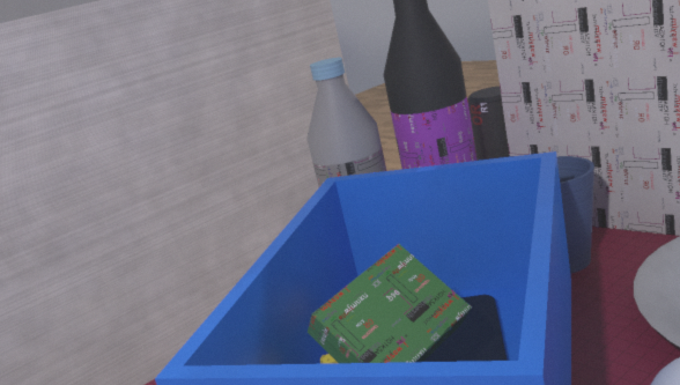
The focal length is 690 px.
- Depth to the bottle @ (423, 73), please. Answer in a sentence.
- The picture puts the bottle @ (423, 73) at a depth of 640mm.
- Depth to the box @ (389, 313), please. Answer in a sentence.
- The picture puts the box @ (389, 313) at a depth of 445mm.
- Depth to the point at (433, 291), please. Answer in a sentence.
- The picture puts the point at (433, 291) at a depth of 460mm.
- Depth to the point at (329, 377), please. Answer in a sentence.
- The picture puts the point at (329, 377) at a depth of 331mm.
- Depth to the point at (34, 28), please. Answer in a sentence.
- The picture puts the point at (34, 28) at a depth of 800mm.
